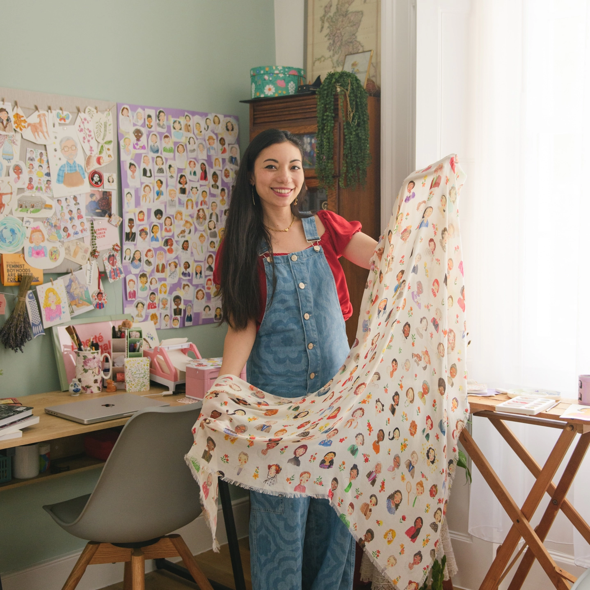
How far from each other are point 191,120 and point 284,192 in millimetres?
1378

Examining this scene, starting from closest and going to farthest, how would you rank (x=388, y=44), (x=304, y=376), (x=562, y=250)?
1. (x=304, y=376)
2. (x=562, y=250)
3. (x=388, y=44)

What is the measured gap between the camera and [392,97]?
113 inches

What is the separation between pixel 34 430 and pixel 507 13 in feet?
7.38

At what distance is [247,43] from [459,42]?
1325 millimetres

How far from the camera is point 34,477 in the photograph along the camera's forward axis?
2.36 m

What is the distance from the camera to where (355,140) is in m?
2.84

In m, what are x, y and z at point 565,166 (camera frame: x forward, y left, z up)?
(2.36, -1.00, 0.48)

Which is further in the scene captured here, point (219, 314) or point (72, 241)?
point (219, 314)

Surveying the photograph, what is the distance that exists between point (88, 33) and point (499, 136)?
1777 mm

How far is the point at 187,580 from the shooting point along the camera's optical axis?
2.81 m

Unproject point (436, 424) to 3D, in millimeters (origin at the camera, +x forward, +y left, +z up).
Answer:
(1796, -400, -366)

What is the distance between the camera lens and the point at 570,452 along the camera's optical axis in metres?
2.41

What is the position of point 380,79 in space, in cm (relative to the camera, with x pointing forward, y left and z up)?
(309, -42, 104)

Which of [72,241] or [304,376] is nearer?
[304,376]

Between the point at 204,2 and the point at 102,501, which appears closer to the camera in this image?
the point at 102,501

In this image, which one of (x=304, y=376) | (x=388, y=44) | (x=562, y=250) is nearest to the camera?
(x=304, y=376)

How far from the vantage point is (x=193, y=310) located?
3.20 metres

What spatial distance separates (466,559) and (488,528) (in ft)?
0.93

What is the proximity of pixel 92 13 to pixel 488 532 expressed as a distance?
271 cm

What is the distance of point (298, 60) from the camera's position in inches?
136

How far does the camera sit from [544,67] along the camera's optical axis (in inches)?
93.0

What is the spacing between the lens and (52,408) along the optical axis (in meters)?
2.27
